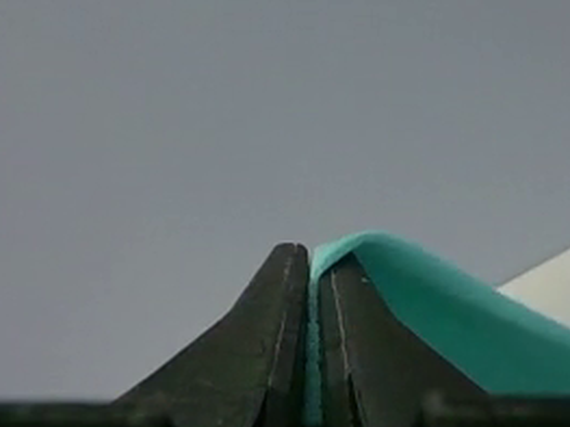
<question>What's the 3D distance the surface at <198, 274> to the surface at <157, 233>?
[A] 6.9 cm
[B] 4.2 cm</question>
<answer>[A]</answer>
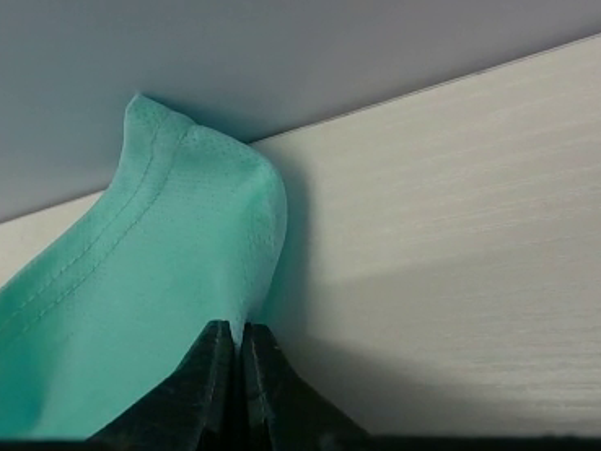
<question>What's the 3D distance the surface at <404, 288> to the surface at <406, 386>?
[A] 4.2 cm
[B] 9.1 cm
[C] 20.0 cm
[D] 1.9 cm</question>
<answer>[D]</answer>
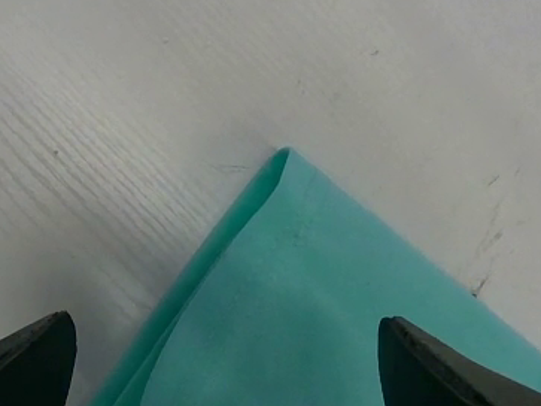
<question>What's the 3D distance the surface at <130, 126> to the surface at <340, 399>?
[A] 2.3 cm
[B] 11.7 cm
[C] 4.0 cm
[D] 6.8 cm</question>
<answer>[B]</answer>
